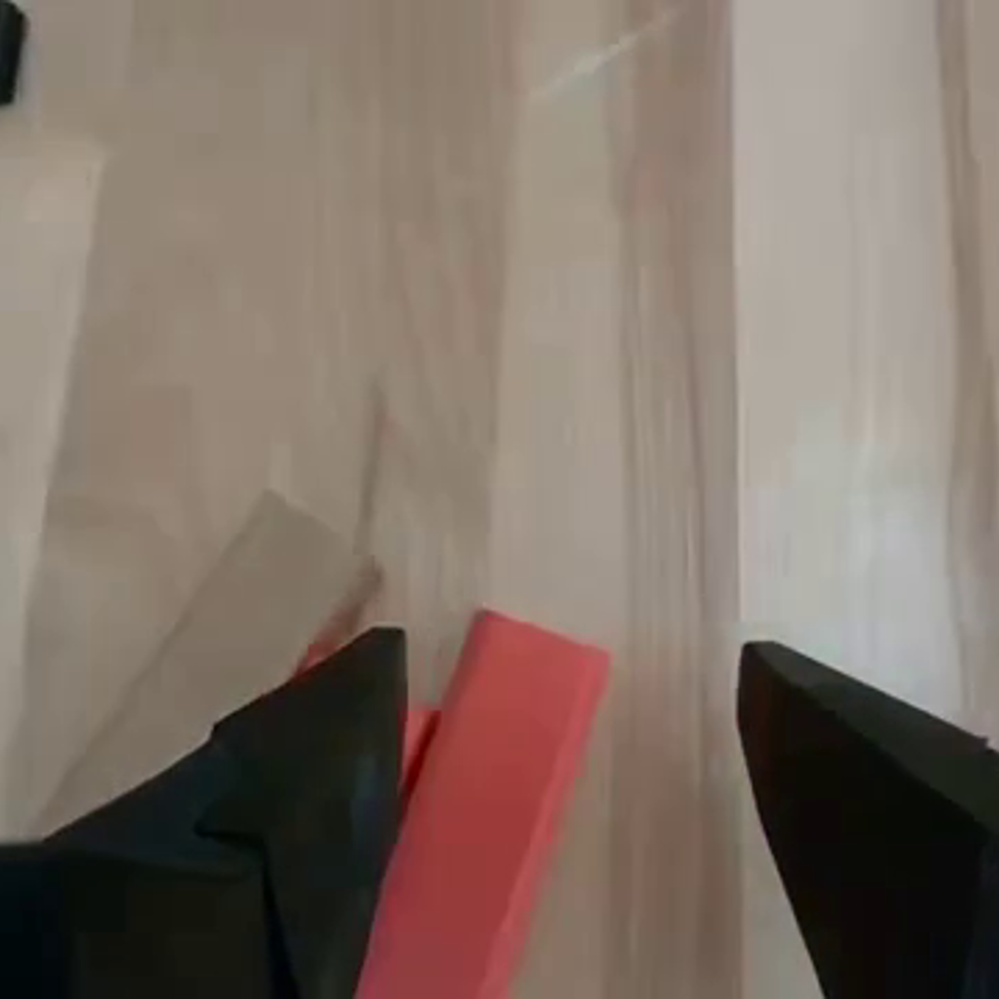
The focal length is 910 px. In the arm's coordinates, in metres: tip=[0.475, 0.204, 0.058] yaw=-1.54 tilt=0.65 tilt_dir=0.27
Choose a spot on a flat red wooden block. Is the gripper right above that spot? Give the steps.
Flat red wooden block: pixel (484, 806)
Where the gripper would land: (601, 687)
Offset right in the image ≈ -0.021 m
Offset up in the image ≈ -0.019 m
Image right, in the arm's axes = (cos(yaw), sin(yaw)) = (cos(-1.54), sin(-1.54)) = (0.031, -1.000)
Image up, in the arm's axes = (-sin(yaw), cos(yaw)) = (1.000, 0.031)
Move = offset right × image right + offset up × image up = -0.021 × (0.031, -1.000) + (-0.019) × (1.000, 0.031) = (-0.020, 0.020) m
Goal = tip + move = (0.475, 0.204) + (-0.020, 0.020) = (0.455, 0.224) m
Length of the move = √((-0.020)² + 0.020²) = 0.028 m
Lined up (within 0.02 m)? 0.028 ≥ 0.02, so no
